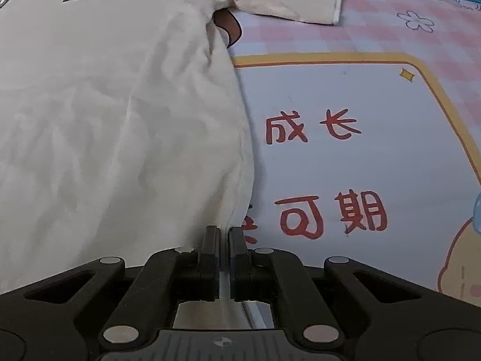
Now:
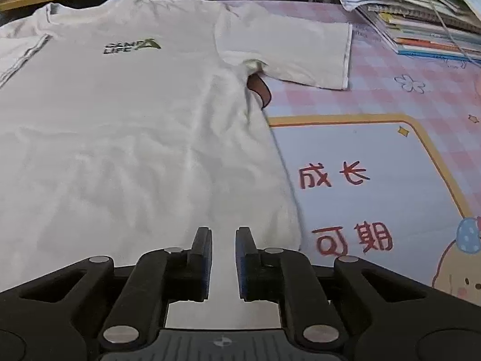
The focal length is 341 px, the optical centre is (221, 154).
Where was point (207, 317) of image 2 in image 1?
hidden
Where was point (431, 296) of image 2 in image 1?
on the gripper
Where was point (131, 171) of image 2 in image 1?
[65, 128]
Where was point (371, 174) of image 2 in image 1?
[363, 126]
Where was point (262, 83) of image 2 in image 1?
[232, 18]
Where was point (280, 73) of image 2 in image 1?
[257, 7]
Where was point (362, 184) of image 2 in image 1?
[350, 139]
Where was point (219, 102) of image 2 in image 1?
[177, 42]
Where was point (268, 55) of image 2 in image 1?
out of view
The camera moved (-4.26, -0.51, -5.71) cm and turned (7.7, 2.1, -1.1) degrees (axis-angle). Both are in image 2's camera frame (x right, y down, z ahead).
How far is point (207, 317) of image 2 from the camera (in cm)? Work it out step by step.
In image 1: hidden, so can't triangulate
Depth ≈ 18.9 cm
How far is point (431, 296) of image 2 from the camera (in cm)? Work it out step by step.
In image 1: it moves with the camera, so can't triangulate
Depth ≈ 6.0 cm
